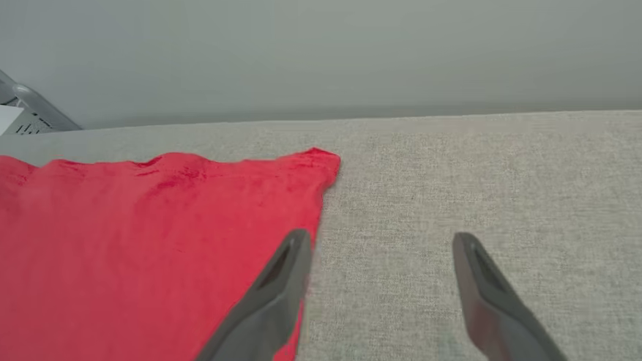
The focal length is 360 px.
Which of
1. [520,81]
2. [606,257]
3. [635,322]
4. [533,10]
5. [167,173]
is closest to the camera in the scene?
[635,322]

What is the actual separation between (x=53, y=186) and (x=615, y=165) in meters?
0.405

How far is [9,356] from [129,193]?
0.118 meters

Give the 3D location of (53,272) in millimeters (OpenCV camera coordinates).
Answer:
(-172, 60, 247)

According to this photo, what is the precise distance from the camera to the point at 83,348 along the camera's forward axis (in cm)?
20.9

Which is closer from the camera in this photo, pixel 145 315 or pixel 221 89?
pixel 145 315

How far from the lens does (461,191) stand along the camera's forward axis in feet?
0.709

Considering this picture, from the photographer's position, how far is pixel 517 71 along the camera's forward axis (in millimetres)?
392

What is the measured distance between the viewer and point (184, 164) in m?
0.279

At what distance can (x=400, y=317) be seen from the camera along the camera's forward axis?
0.177m

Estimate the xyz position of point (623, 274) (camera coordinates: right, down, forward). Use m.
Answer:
(0.156, 0.048, 0.163)

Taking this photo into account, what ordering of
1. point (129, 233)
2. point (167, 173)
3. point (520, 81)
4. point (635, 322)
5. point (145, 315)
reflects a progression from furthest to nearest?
1. point (520, 81)
2. point (167, 173)
3. point (129, 233)
4. point (145, 315)
5. point (635, 322)

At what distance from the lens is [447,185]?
222 millimetres

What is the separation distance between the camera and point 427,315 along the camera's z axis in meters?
0.174

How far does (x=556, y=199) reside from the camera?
198 mm

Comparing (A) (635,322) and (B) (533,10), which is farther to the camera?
(B) (533,10)

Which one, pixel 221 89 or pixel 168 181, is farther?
pixel 221 89

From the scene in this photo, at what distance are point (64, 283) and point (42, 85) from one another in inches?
20.52

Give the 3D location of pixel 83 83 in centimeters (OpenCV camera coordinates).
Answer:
(-35.7, -14.5, 59.7)

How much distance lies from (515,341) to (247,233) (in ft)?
0.607

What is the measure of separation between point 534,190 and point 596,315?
0.079m

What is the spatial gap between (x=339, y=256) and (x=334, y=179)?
5.8 cm

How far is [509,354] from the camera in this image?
0.064 meters
